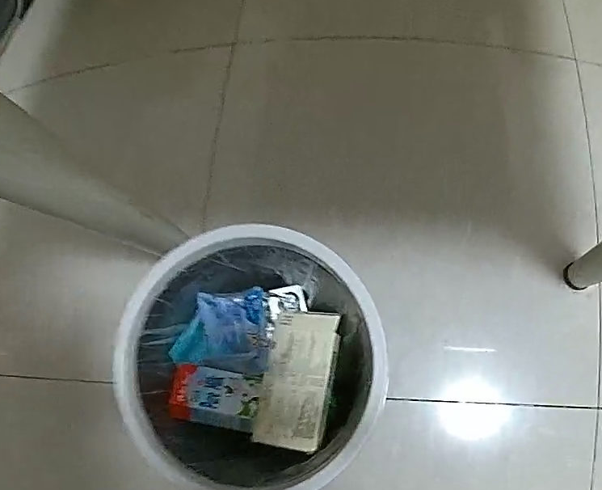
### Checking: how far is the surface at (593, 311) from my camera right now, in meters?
0.697 meters

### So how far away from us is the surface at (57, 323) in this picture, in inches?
31.1 inches

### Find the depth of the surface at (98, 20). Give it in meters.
0.973 meters

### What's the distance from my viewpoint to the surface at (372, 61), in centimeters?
86.7 centimeters

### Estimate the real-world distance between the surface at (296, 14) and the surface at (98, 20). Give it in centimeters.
43.2 centimeters

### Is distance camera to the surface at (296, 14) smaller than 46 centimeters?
No

